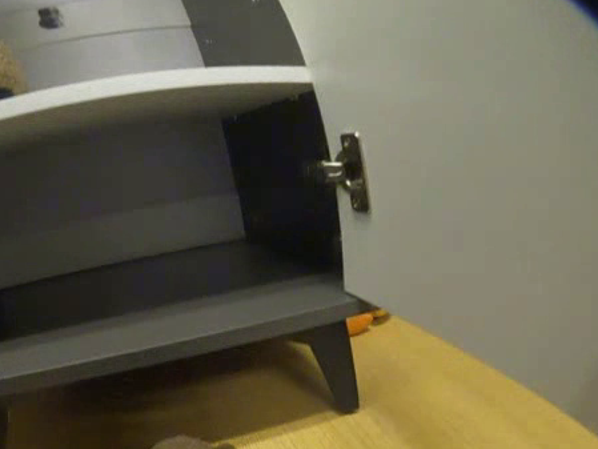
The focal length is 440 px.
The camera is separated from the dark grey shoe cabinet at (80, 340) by 0.26 metres.
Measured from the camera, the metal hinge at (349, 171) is 0.31 metres away.
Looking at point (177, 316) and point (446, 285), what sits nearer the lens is point (446, 285).
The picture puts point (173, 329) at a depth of 0.28 metres.
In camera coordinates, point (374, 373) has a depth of 0.43 metres.
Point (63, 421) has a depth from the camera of 0.32 metres.
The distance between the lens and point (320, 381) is 0.41 metres.
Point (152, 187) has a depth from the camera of 0.52 metres.
